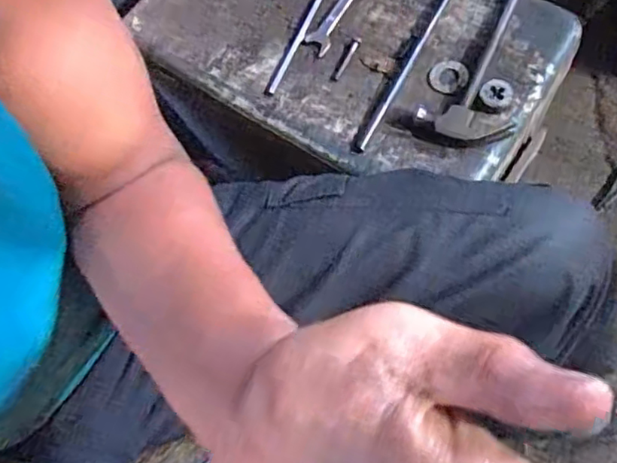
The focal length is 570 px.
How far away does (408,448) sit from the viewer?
6.59 inches

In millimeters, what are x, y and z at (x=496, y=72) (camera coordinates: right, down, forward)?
(208, -176, 606)

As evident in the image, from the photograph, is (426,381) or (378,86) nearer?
(426,381)

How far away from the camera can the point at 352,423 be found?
171mm

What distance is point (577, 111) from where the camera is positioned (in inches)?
39.57

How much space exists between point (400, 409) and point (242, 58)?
587 millimetres

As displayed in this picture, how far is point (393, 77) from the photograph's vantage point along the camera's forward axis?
0.647 meters

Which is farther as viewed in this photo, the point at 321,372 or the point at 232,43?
the point at 232,43

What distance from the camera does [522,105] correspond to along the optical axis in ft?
1.962

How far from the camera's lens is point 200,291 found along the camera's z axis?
27.0 centimetres

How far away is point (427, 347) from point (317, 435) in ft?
0.137

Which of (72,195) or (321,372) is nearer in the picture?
(321,372)

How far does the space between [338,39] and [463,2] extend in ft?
0.517

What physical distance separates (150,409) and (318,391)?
340mm

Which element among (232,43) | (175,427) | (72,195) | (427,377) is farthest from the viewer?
(232,43)

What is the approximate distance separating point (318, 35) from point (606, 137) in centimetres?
60.6

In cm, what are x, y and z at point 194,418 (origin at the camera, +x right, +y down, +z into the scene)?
(-4.2, 7.1, 23.0)

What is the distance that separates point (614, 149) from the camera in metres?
0.961

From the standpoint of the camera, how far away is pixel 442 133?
585 mm

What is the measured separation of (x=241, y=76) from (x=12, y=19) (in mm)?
454

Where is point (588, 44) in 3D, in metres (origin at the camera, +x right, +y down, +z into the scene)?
(0.563, -0.377, 1.079)

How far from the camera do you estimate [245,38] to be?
69.9 centimetres

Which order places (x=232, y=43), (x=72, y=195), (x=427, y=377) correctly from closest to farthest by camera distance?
(x=427, y=377) → (x=72, y=195) → (x=232, y=43)
